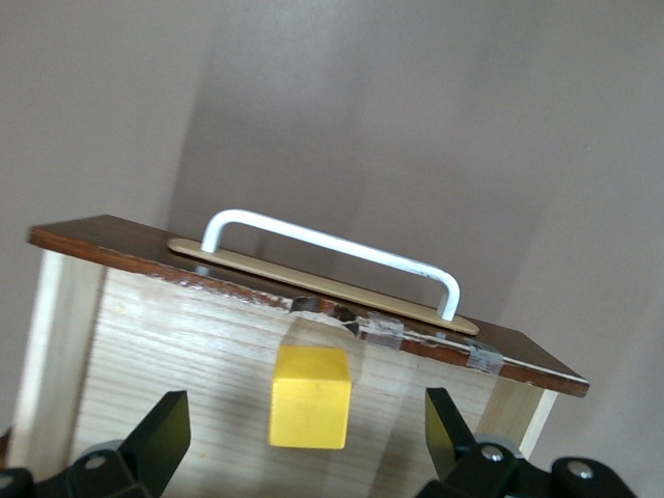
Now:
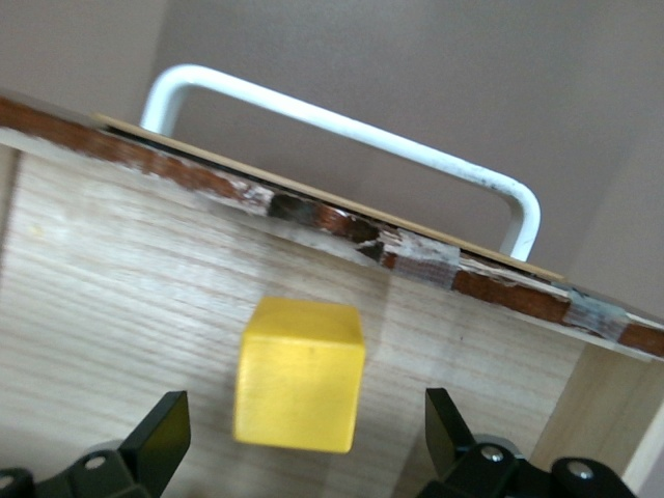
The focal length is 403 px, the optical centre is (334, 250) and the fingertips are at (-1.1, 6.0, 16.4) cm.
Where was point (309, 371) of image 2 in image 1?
[316, 399]
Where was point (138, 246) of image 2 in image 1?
[191, 315]
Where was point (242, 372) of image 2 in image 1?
[273, 402]
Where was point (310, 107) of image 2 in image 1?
[310, 232]
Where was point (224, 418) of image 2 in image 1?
[256, 430]
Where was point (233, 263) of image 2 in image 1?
[258, 323]
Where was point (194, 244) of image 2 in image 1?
[231, 312]
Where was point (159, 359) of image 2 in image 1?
[208, 391]
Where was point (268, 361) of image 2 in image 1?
[289, 394]
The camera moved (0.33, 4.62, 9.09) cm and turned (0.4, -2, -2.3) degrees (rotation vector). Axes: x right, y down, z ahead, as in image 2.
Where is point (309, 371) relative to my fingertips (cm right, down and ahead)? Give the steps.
Same point in image 1: (316, 399)
Lens distortion: small
Corrected for the turn = (316, 399) rotated by (-0.4, 2, 2.3) degrees = (324, 401)
Disparity in y = 401 − 371 = 30 px
Pixels from centre = 401 − 250 = 151 px
Depth = (focal length × move down − pixels from centre × move ahead) ÷ disparity = (403 × 4.62 − 151 × 9.09) ÷ 30 = (1861.86 − 1372.59) ÷ 30 = 489.27 ÷ 30 = 16.3 cm
Right of the camera = (x − centre x) × depth ÷ focal length = (309 − 334) × 16.3 ÷ 403 = -1.0 cm
Down from the camera = (y − centre y) × depth ÷ focal length = (371 − 250) × 16.3 ÷ 403 = 4.9 cm
From the fingertips = (right, down, depth) − fingertips = (-1.0, 4.9, 16.3) − (-1.1, 6.0, 16.4) = (0.1, -1.1, -0.1) cm
Between the fingers? maybe
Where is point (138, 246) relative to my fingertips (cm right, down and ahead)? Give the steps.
Same point in image 1: (191, 315)
Lens distortion: small
Corrected for the turn = (191, 315) rotated by (-0.4, 2, 2.3) degrees = (204, 312)
Disparity in x = 204 − 138 = 66 px
Pixels from centre = 204 − 334 = -130 px
Depth = (focal length × move right − pixels from centre × move ahead) ÷ disparity = (403 × 0.33 − (-130) × 9.09) ÷ 66 = (132.99 − (-1181.7)) ÷ 66 = 1314.69 ÷ 66 = 19.9 cm
Right of the camera = (x − centre x) × depth ÷ focal length = (138 − 334) × 19.9 ÷ 403 = -9.7 cm
Down from the camera = (y − centre y) × depth ÷ focal length = (246 − 250) × 19.9 ÷ 403 = -0.2 cm
From the fingertips = (right, down, depth) − fingertips = (-9.7, -0.2, 19.9) − (-1.1, 6.0, 16.4) = (-8.6, -6.2, 3.5) cm
Between the fingers? no
